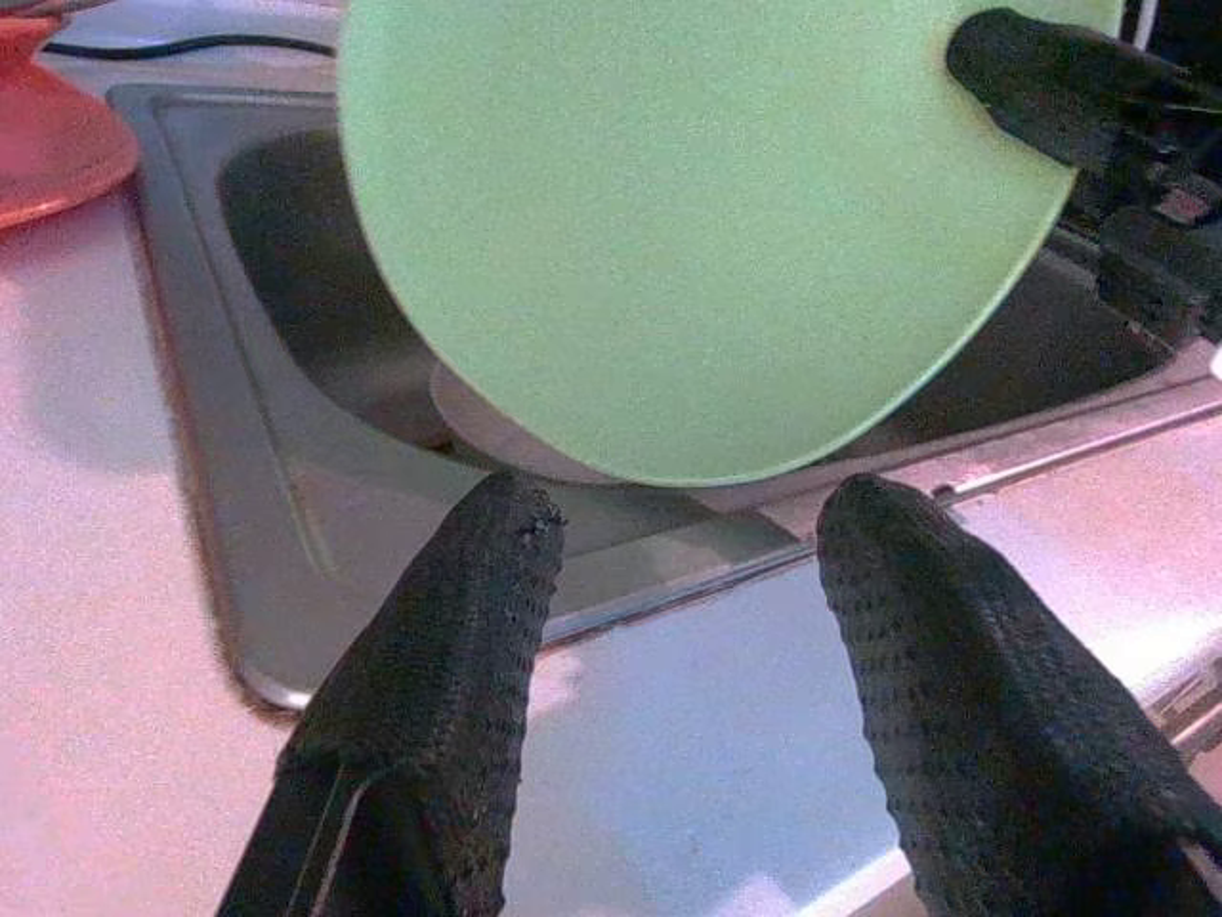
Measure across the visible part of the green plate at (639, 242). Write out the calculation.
Actual span ~ 17.4 cm
Edge pixels: (371, 242), (1039, 242)
Span in the image = 1039 - 371 = 668 px
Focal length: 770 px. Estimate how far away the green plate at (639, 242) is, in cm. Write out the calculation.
Distance = focal length * actual span / span in the image = 770 * 17.4 / 668 = 20.1 cm
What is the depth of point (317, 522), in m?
0.19
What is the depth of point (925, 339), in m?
0.19
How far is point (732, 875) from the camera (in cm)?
14.5
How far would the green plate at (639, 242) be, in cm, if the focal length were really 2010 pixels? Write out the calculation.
Distance = focal length * actual span / span in the image = 2010 * 17.4 / 668 = 52.4 cm
